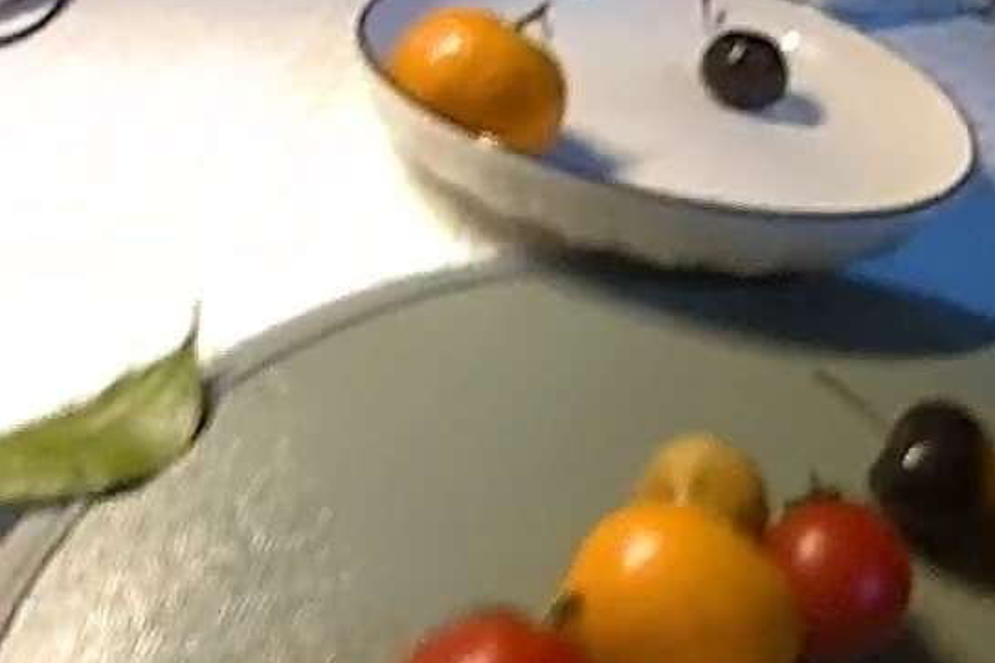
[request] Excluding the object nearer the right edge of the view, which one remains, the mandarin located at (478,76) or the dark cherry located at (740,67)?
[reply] The mandarin
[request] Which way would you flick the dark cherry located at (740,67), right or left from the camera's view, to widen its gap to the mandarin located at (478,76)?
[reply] Right
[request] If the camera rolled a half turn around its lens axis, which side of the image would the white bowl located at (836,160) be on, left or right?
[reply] Left
